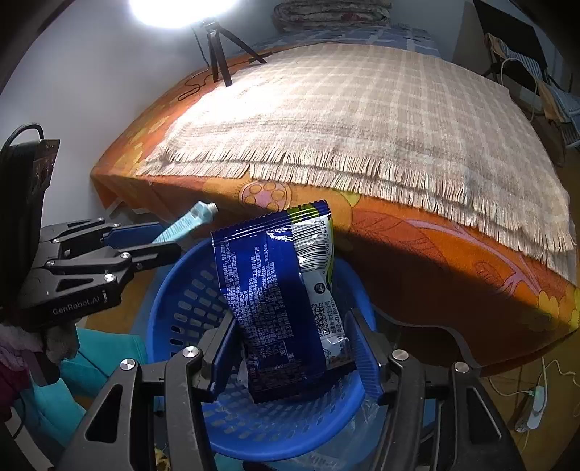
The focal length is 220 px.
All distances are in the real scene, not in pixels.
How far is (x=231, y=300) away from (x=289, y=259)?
0.04 meters

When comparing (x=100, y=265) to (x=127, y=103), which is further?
(x=127, y=103)

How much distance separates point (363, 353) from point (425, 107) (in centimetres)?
29.9

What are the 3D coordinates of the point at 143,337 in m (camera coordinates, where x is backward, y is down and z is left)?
(-0.496, 0.241, 0.418)

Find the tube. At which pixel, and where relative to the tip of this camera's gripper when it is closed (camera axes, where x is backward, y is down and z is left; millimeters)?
(188, 222), offset (-45, -61, 88)

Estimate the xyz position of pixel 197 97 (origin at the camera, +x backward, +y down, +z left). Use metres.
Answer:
(-0.411, -0.375, 0.229)

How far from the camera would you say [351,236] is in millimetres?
168

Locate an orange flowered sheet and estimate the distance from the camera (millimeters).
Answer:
[435,246], 143 millimeters

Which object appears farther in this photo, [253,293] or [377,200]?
[377,200]

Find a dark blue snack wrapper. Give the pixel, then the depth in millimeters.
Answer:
(275, 290), 100 millimeters

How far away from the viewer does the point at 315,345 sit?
9.9cm

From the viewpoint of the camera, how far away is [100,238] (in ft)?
0.45

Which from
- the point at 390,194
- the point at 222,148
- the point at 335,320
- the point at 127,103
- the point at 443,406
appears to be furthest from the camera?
the point at 127,103

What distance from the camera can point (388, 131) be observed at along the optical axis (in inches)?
7.64

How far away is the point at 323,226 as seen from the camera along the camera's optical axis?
11.1 centimetres

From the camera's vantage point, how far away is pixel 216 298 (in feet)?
1.06

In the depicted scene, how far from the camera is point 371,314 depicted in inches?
6.84

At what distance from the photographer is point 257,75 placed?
0.36 m

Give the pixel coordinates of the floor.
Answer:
[506,401]

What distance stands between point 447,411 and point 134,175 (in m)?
0.47

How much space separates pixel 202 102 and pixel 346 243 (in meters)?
0.41
